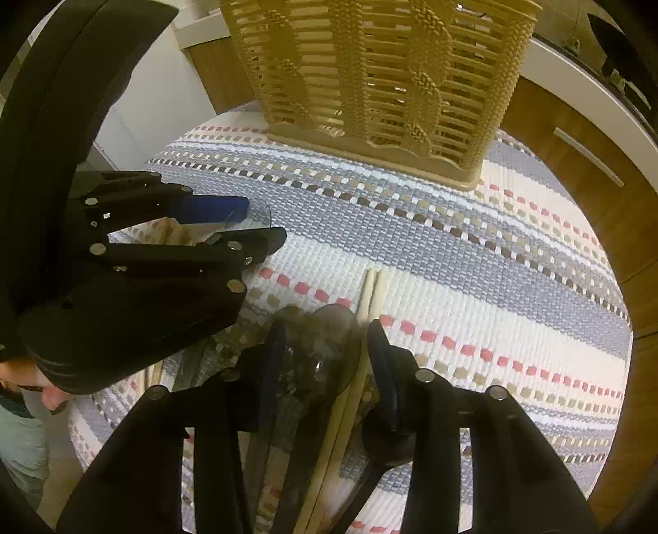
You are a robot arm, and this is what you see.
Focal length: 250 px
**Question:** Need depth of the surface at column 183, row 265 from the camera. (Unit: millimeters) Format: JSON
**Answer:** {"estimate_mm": 83}

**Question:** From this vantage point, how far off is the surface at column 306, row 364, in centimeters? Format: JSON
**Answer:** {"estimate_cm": 12.7}

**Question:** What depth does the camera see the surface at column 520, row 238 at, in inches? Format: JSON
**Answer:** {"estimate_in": 5.5}

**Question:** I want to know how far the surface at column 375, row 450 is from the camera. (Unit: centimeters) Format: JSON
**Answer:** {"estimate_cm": 10.3}

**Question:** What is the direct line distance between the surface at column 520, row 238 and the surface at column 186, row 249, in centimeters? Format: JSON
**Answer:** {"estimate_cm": 19.8}

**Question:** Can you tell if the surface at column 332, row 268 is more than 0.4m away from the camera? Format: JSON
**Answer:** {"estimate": false}

